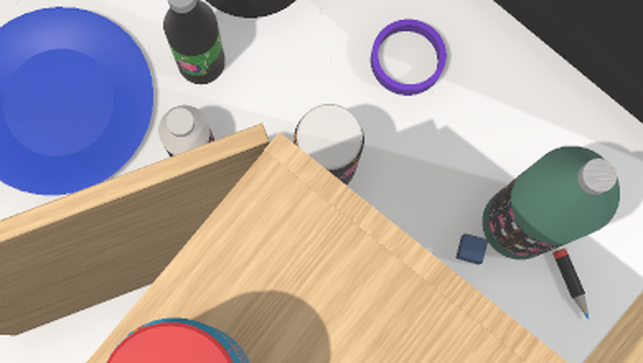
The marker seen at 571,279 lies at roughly 114.7 centimetres from the camera.
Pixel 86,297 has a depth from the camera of 104.7 centimetres.
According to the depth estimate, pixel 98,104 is 117.9 centimetres from the camera.
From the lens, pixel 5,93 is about 117.8 centimetres away.
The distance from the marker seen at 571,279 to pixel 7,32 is 74.7 centimetres.
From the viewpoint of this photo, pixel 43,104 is 117.7 centimetres away.
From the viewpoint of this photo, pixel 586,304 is 114.7 centimetres away.
